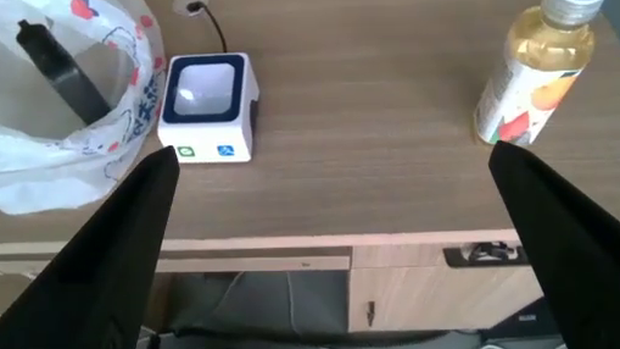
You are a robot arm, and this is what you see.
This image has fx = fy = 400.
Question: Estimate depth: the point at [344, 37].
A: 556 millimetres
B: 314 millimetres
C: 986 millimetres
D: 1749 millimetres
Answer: A

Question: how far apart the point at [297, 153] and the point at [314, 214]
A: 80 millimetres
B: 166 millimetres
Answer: A

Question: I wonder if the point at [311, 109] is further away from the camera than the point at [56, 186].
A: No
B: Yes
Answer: B

